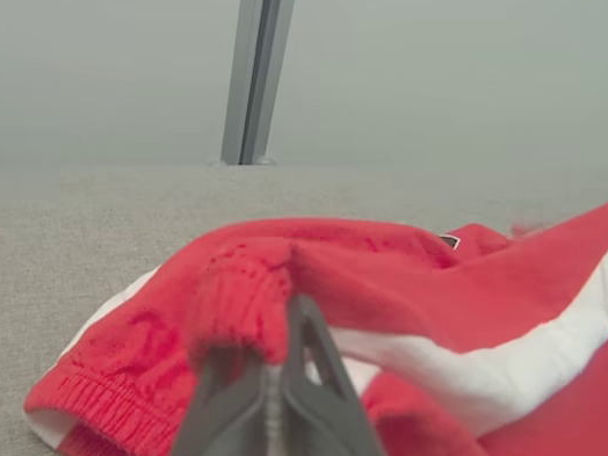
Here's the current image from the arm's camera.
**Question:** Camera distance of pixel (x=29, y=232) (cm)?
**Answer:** About 31.3 cm from the camera.

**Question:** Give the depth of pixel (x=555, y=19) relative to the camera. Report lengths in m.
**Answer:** Pixel (x=555, y=19) sits about 0.879 m away.

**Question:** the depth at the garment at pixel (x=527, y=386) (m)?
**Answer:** It's roughly 0.161 m from the lens.

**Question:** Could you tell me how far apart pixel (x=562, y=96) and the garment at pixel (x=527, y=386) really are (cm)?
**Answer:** It's about 92.6 cm.

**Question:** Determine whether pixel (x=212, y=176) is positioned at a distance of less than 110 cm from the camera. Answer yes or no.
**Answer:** yes

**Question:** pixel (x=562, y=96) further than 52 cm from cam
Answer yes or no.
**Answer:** yes

